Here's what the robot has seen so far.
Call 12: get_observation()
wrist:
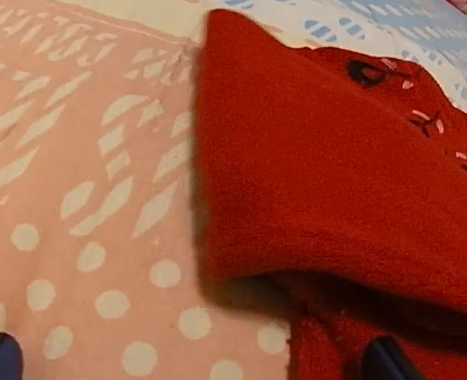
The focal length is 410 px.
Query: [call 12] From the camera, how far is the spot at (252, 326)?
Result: around 12.2 centimeters
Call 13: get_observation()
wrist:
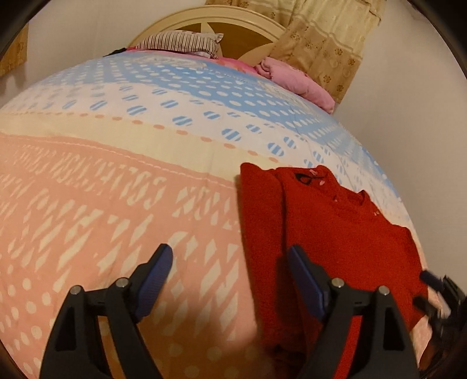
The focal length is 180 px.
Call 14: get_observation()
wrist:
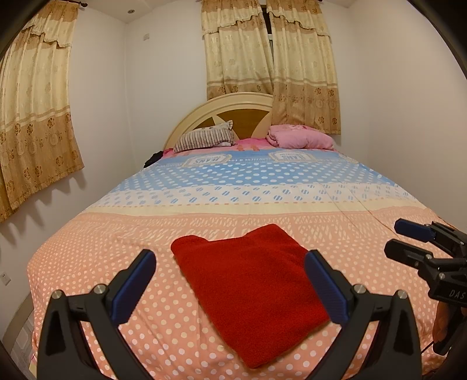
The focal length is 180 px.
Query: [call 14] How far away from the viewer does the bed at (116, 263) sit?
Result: around 35.2 centimeters
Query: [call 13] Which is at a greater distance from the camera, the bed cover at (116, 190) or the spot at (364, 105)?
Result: the spot at (364, 105)
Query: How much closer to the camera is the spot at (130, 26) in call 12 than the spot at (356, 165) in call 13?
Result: 19.2 centimeters
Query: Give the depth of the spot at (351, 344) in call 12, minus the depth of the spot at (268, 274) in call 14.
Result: -14.2 centimeters
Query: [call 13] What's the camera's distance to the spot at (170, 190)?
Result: around 15.4 centimeters
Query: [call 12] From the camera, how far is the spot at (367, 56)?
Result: around 28.1 centimeters
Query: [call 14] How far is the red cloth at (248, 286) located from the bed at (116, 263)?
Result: around 31.8 centimeters
